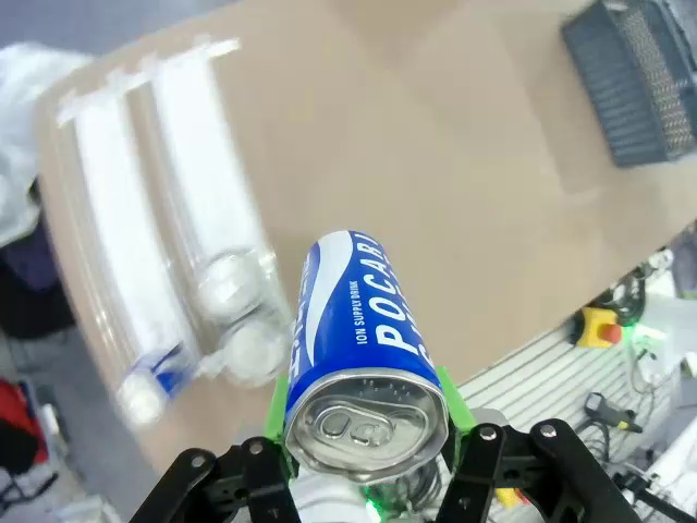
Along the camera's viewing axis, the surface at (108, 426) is 1236 millimetres out.
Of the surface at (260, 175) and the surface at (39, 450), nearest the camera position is the surface at (260, 175).
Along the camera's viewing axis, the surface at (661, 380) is 781 millimetres out.
